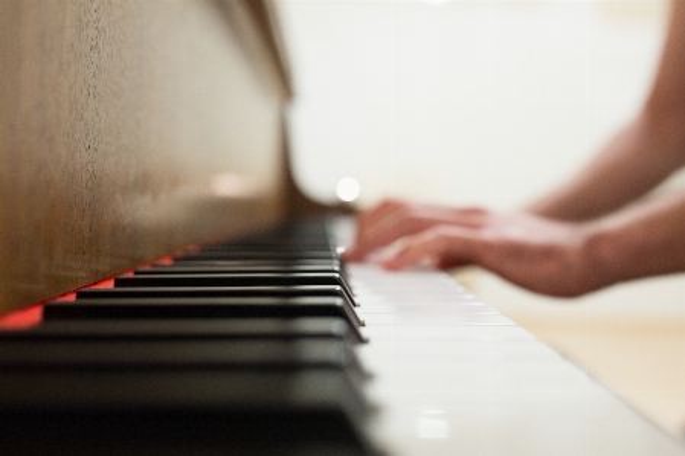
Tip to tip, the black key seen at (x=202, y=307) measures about 93mm.
